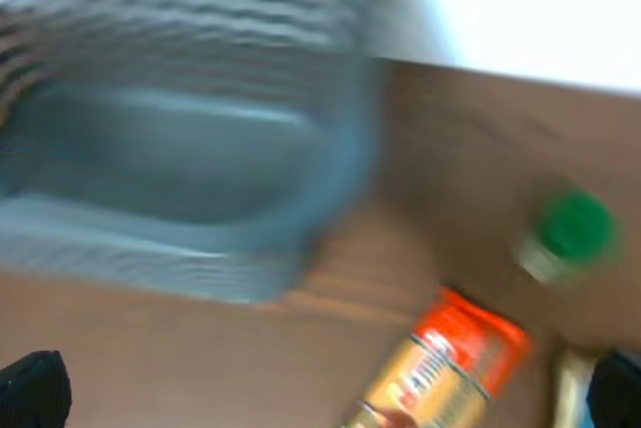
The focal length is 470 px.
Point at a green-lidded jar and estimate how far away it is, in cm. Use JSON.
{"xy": [571, 238], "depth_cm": 42.4}
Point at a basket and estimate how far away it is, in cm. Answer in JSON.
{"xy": [129, 125], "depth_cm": 51.7}
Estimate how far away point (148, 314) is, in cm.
46.4
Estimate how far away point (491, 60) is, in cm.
59.2
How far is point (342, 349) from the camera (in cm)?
45.6
